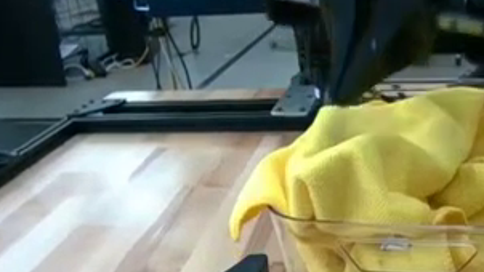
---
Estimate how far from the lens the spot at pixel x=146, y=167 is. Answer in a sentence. It's 2.1 feet away.
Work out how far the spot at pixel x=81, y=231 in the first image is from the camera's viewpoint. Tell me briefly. Approximately 1.7 feet.
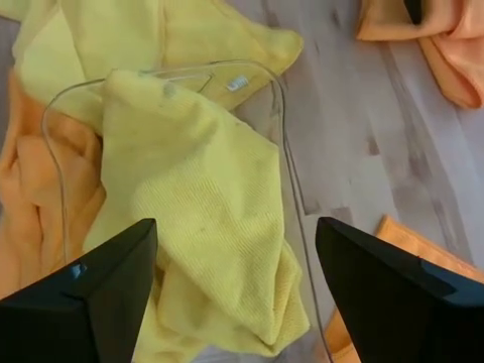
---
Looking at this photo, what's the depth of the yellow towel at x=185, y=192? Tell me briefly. Looks like 0.7 feet.
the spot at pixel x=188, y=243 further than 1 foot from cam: No
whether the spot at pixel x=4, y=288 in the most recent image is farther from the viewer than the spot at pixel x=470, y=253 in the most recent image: No
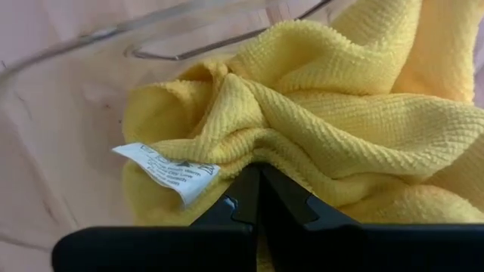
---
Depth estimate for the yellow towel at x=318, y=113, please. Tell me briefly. Maybe 0.3 feet.
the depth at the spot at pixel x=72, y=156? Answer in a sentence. It's about 0.5 feet away.
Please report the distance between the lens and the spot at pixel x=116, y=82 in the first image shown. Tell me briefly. Maybe 13.6 feet.
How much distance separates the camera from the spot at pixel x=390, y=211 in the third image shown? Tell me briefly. About 0.3 feet.
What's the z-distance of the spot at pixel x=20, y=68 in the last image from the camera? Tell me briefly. 0.5 feet or so.
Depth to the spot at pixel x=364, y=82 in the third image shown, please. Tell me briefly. About 0.3 feet.
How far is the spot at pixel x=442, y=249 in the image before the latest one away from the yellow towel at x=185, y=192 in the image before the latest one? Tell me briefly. About 0.8 feet, straight-line.
